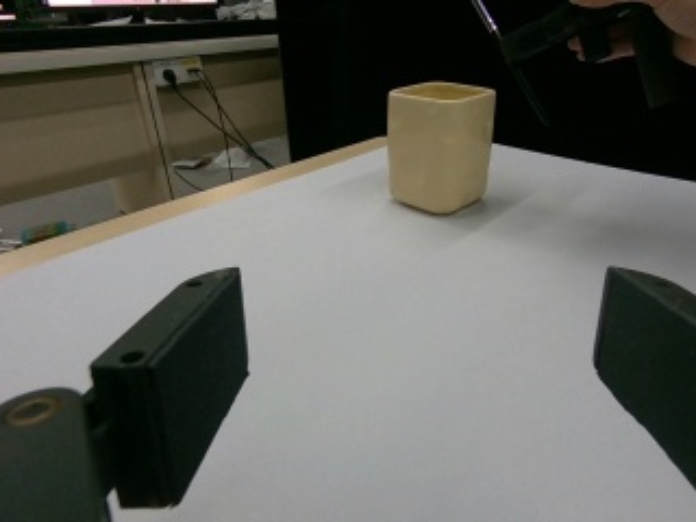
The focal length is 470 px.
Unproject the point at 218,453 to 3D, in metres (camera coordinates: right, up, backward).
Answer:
(-0.062, -0.092, -0.231)

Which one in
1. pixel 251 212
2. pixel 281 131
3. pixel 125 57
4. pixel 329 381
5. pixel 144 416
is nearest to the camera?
pixel 144 416

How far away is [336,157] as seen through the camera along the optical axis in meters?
0.698

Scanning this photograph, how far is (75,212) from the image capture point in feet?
6.514

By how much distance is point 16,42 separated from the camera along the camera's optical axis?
130.6cm

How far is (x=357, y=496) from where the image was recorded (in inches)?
8.12

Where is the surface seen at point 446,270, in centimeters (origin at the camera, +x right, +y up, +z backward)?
(8.0, -0.8, -37.5)

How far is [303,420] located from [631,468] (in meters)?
0.160

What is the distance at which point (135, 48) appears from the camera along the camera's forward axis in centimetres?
147.6

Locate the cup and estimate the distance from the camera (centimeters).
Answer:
[440, 148], 43.0 centimeters

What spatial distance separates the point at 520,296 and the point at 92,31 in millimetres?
1525

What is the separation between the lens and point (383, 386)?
0.871 ft

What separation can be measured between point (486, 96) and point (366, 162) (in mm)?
227

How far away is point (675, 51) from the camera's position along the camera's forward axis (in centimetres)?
36.5

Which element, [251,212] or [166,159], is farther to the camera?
[166,159]

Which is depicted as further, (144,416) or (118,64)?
(118,64)

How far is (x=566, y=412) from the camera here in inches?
9.50

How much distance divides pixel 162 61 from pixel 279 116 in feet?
1.628
